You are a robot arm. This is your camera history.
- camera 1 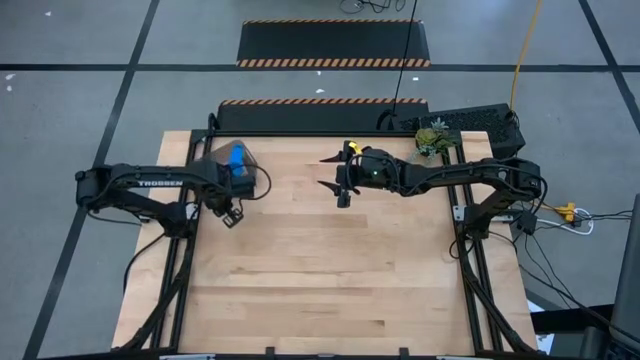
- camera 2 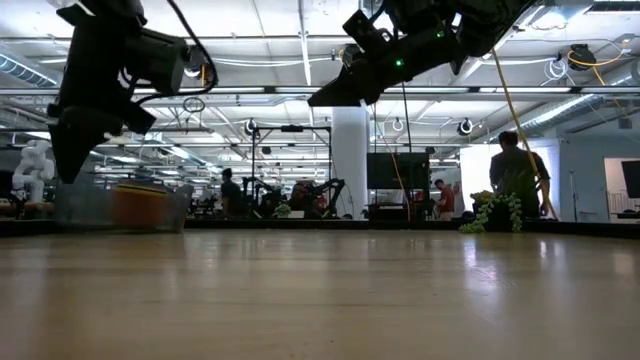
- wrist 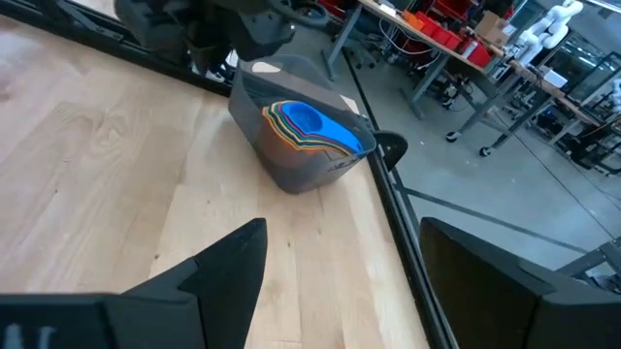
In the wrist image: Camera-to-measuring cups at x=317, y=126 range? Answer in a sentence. Its depth is about 0.40 meters.
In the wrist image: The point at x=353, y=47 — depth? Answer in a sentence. I'd estimate 3.74 meters.
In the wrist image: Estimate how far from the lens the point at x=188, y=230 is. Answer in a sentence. I'd estimate 0.31 meters.
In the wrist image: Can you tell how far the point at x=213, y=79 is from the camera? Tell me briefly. About 0.48 meters from the camera.
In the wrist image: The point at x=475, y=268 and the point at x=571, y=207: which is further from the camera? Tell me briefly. The point at x=571, y=207, by depth.
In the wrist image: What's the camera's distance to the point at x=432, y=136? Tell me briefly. Looks like 3.27 meters.
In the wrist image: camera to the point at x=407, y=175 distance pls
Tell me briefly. Close to 2.42 meters.
